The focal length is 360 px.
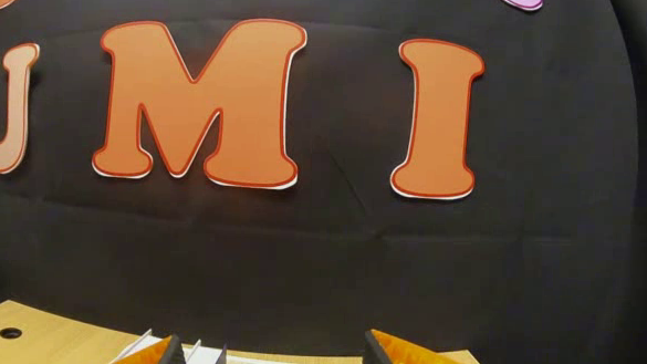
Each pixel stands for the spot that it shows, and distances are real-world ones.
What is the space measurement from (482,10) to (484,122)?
9.37 inches

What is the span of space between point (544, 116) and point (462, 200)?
0.25 m

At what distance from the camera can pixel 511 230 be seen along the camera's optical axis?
569 mm

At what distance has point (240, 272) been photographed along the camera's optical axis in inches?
22.01

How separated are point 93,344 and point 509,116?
2.940 feet

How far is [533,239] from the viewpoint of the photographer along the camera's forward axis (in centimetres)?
57.7

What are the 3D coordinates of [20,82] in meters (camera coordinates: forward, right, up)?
(0.483, -0.584, 0.235)

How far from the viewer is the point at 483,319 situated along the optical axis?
1.942ft

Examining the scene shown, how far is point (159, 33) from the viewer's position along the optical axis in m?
0.50

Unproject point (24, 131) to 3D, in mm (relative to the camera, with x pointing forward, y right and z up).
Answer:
(501, -569, 120)

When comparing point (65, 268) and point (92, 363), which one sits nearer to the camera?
point (92, 363)

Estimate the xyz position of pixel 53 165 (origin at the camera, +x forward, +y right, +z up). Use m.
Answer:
(0.520, -0.496, 0.039)

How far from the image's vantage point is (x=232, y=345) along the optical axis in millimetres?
588

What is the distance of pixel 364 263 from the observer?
55.9 cm

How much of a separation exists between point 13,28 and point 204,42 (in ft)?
1.59

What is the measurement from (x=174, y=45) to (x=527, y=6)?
67.6 centimetres

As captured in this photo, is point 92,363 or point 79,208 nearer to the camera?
point 92,363

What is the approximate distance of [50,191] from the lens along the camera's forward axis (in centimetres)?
52.8

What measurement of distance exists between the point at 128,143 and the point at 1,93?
0.38 metres

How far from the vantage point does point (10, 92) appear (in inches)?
19.07
